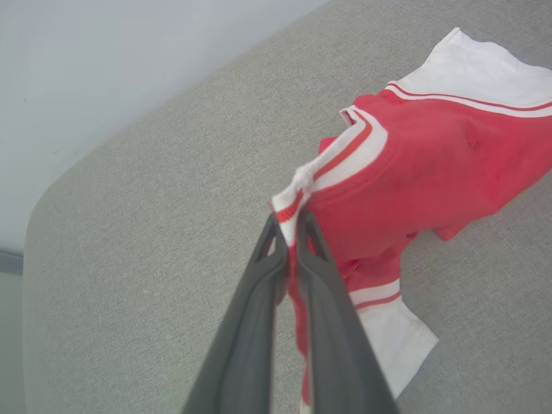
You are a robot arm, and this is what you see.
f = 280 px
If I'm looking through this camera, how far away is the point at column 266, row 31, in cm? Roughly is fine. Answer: 57 cm
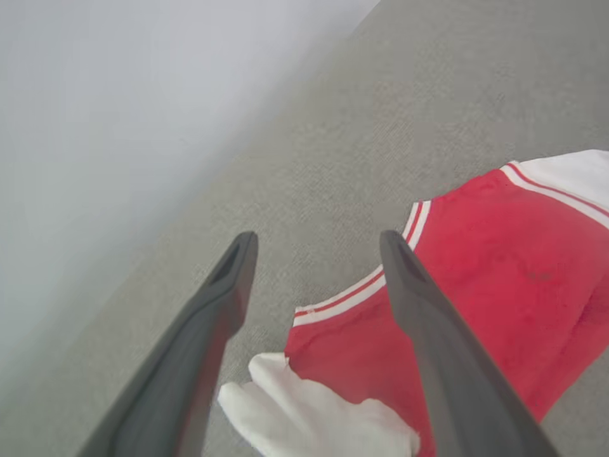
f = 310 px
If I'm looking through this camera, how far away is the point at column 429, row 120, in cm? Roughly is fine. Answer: 31 cm
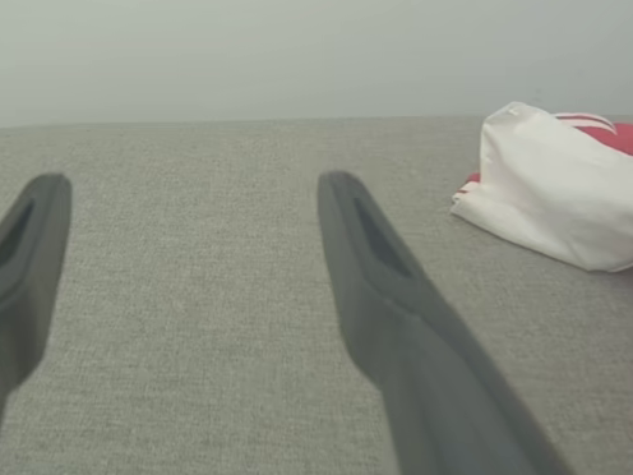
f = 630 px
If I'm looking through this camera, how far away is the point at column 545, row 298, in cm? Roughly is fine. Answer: 32 cm
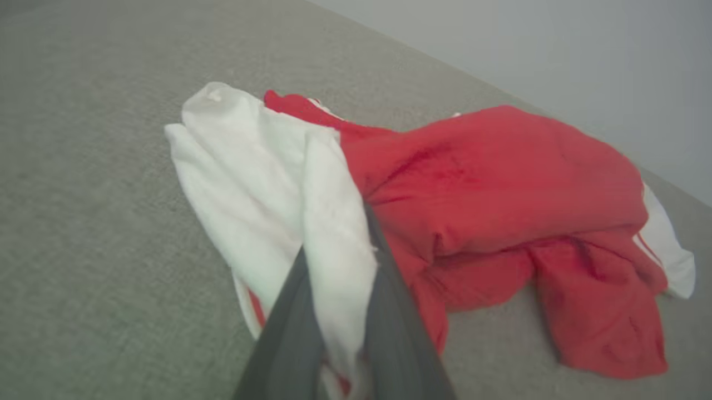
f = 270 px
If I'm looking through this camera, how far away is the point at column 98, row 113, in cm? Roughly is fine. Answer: 16 cm
